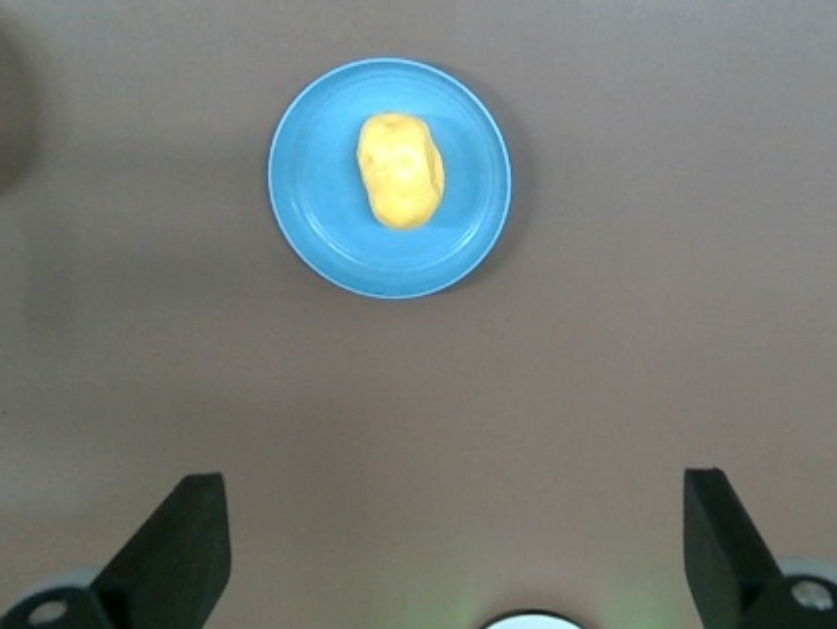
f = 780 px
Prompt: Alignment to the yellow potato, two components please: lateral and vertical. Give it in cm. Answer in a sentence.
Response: In the wrist camera view, aligning the jaws with the yellow potato takes a move of 6.5 cm left and 3.6 cm up.

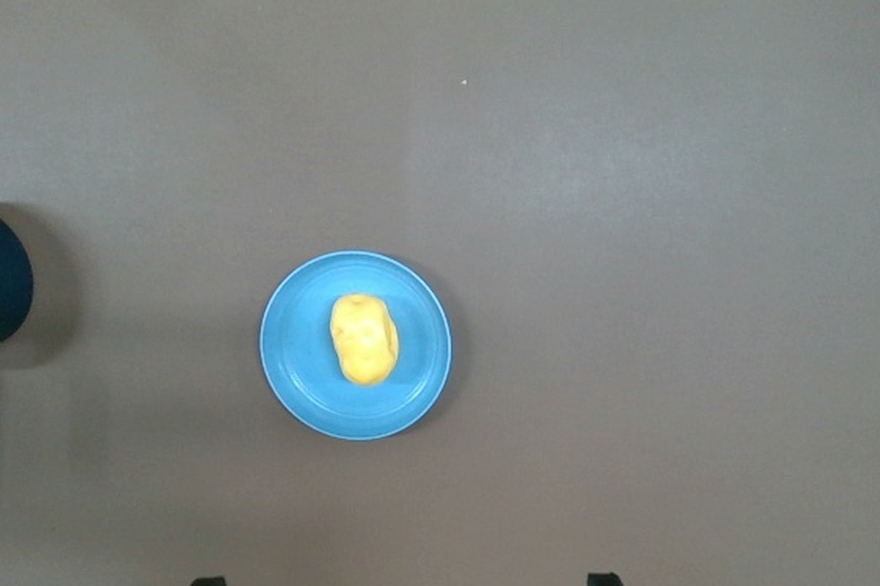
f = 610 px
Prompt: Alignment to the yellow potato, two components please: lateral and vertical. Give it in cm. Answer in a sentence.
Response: In the wrist camera view, aligning the jaws with the yellow potato takes a move of 6.9 cm left and 4.3 cm up.

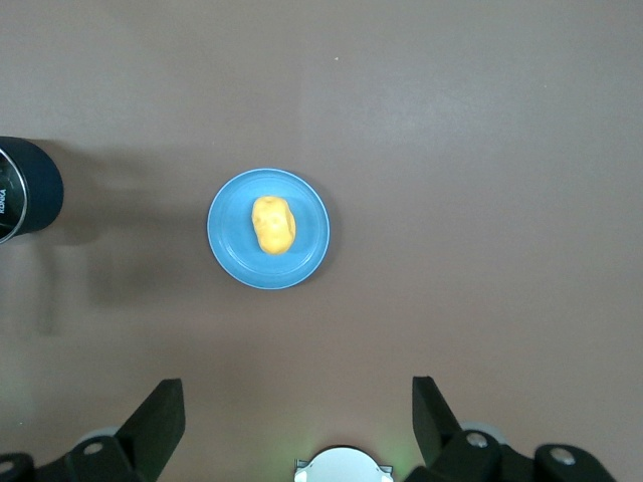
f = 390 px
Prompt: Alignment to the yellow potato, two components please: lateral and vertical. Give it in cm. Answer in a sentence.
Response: In the wrist camera view, aligning the jaws with the yellow potato takes a move of 6.1 cm left and 4.3 cm up.

